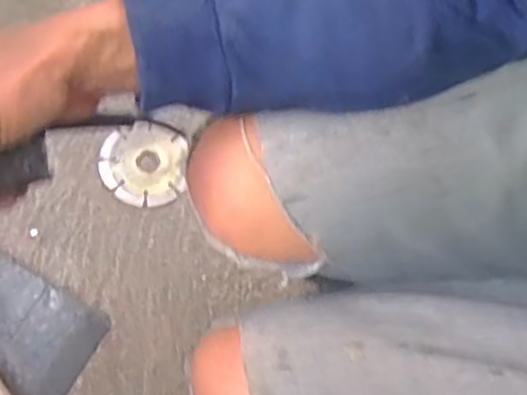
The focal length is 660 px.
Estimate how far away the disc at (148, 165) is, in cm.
74.2
